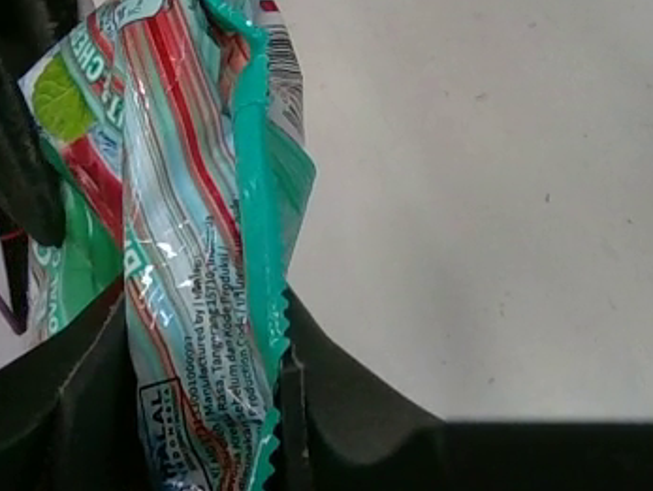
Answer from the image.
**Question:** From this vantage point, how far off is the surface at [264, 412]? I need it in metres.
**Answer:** 0.104

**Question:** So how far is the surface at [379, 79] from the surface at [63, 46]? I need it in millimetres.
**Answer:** 297

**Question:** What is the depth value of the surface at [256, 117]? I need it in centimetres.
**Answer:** 11.5

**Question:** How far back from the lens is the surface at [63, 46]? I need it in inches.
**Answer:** 5.8

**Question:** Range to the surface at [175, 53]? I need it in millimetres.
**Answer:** 122

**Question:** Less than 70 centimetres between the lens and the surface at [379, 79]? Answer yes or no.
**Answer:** Yes.

